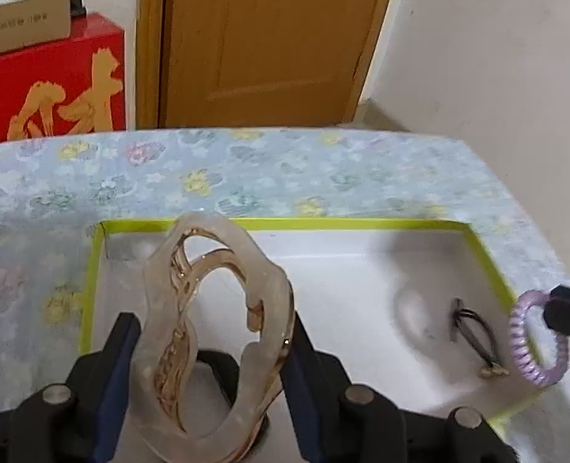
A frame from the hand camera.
**Question:** Please identify which of the red box seen at x=26, y=97 and the green-rimmed tray seen at x=483, y=257 is nearest the camera.
**Answer:** Should be the green-rimmed tray.

**Question:** Estimate the camera's range to the thin black hair elastic seen at x=477, y=335. In cm, please.
**Answer:** Depth: 25.3 centimetres.

**Question:** Give me the range from the camera to the spot at x=490, y=297. In cm, please.
**Answer:** 26.3 centimetres, roughly.

**Question:** Report the depth value at the spot at x=188, y=393. In cm, please.
**Answer:** That's 17.8 centimetres.

**Question:** Determine whether the spot at x=395, y=349 is positioned farther from the camera than the spot at x=474, y=12. Return a boolean.
**Answer:** False

**Question:** Determine the distance from the red box seen at x=26, y=97 to the thin black hair elastic seen at x=477, y=335. In cm, please.
**Answer:** Roughly 71.9 centimetres.

**Question:** What's the range from the camera to the spot at x=402, y=14? In cm, please.
**Answer:** Maybe 122.8 centimetres.

**Question:** nearer the camera? the spot at x=471, y=206 or the spot at x=438, y=272
**Answer:** The spot at x=438, y=272 is nearer.

